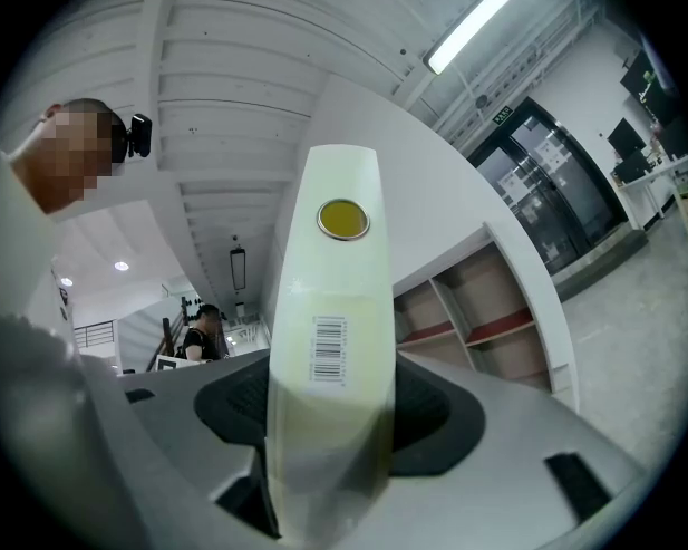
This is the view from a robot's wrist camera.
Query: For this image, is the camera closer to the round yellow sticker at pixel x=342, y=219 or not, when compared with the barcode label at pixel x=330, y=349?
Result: no
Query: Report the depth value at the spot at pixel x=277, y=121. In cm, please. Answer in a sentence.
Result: The range from the camera to the spot at pixel x=277, y=121 is 105.7 centimeters.
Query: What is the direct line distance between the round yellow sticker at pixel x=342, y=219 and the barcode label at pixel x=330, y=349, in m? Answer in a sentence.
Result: In the real scene, the round yellow sticker at pixel x=342, y=219 and the barcode label at pixel x=330, y=349 are separated by 0.073 meters, point to point.
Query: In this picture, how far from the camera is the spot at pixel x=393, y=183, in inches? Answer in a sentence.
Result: The distance from the camera to the spot at pixel x=393, y=183 is 29.2 inches.
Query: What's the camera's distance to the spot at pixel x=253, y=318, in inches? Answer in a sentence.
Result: From the viewpoint of this photo, the spot at pixel x=253, y=318 is 215.5 inches away.
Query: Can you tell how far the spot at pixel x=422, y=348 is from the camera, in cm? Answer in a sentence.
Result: Measured from the camera, the spot at pixel x=422, y=348 is 79.8 centimeters away.
